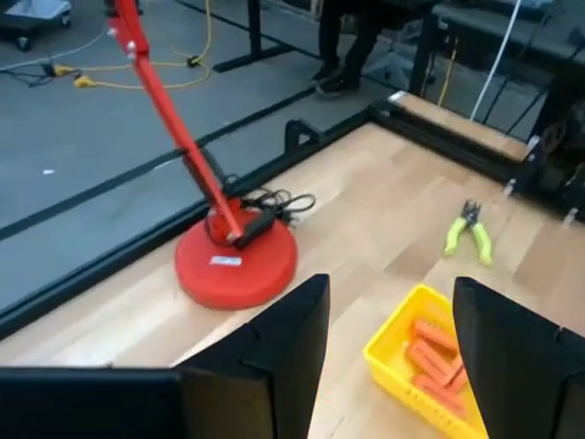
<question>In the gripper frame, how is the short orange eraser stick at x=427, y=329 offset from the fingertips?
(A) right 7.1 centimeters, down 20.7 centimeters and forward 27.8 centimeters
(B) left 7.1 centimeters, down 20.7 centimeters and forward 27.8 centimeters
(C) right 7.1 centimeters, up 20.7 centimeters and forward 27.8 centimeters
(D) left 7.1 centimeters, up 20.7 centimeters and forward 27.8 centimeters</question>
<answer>(A)</answer>
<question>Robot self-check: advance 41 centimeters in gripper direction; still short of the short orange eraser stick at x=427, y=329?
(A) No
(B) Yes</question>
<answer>(A)</answer>
